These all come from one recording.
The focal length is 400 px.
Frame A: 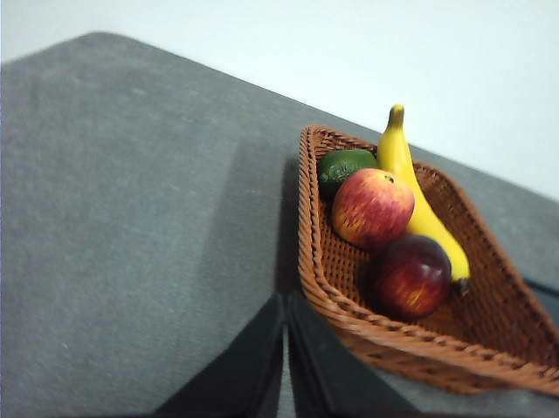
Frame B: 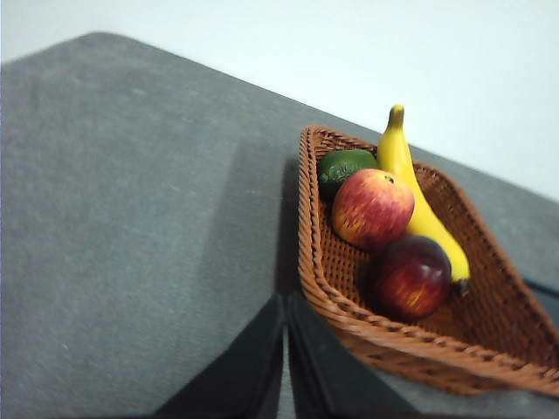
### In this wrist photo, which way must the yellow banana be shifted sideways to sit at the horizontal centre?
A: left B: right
A

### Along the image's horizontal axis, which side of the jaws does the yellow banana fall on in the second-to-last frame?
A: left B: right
B

